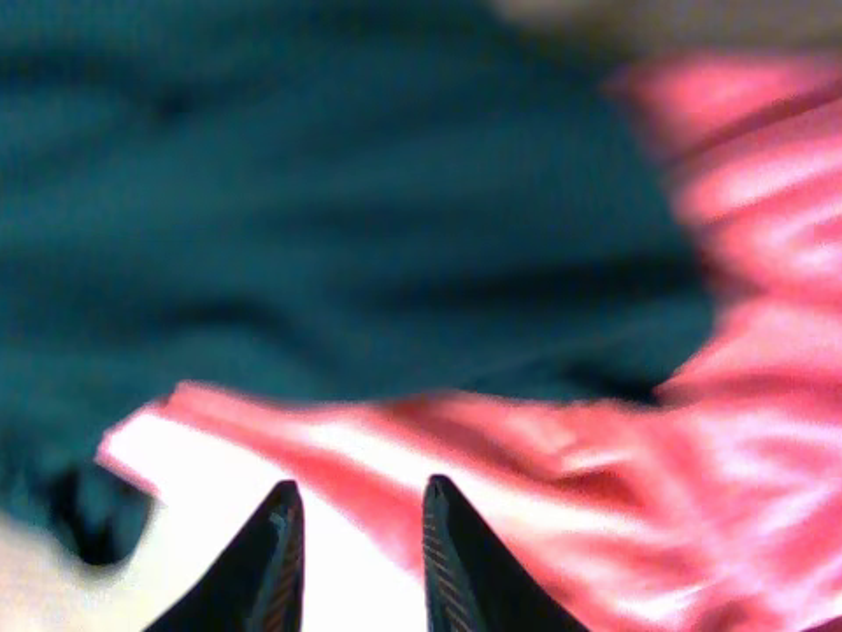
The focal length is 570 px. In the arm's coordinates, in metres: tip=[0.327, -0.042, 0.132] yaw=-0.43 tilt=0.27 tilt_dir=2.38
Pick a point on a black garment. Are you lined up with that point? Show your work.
Black garment: at (300, 201)
Going straight down, the gripper lands at: (454, 283)
Offset right in the picture ≈ -0.063 m
Offset up in the picture ≈ 0.030 m
Picture right, in the arm's axes = (cos(yaw), sin(yaw)) = (cos(-0.43), sin(-0.43)) = (0.909, -0.417)
Picture up, in the arm's axes = (-sin(yaw), cos(yaw)) = (0.417, 0.909)
Move = offset right × picture right + offset up × picture up = -0.063 × (0.909, -0.417) + 0.030 × (0.417, 0.909) = (-0.045, 0.054) m
Goal = tip + move = (0.327, -0.042) + (-0.045, 0.054) = (0.282, 0.012) m
Distance to move = √((-0.045)² + 0.054²) = 0.070 m
Lined up (within 0.02 m)? 0.070 ≥ 0.02, so no
